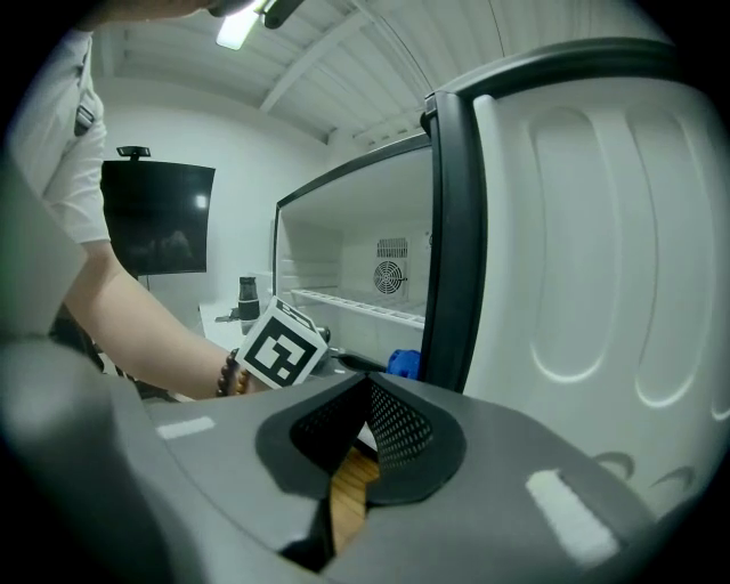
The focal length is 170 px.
Give me the range from the camera to the spot at pixel (349, 187). Use centimetres. Leave out the unit. 24.9
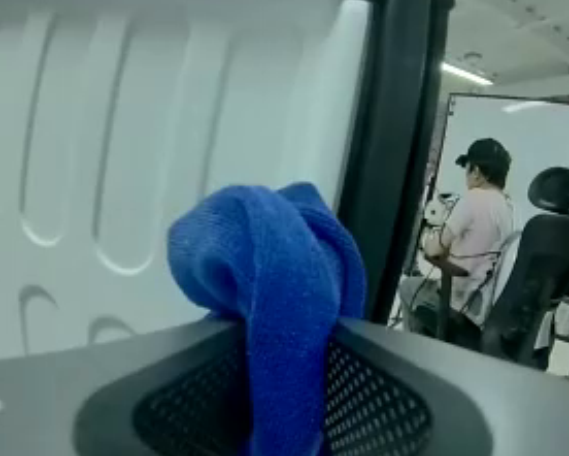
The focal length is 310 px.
Give me the range from the camera to the spot at pixel (384, 345). Use centimetres. Leave out the unit. 8.2
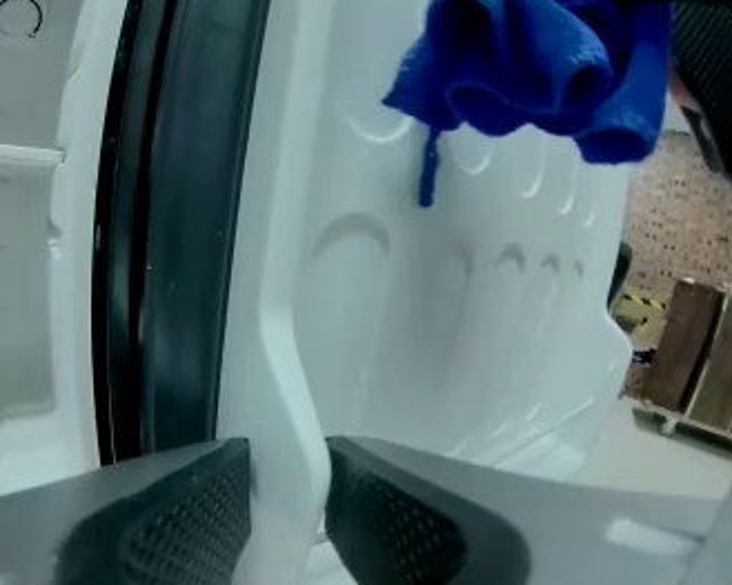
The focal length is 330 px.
Give me the range from the camera to the spot at pixel (388, 256). Use centimetres. Leave out the unit. 14.6
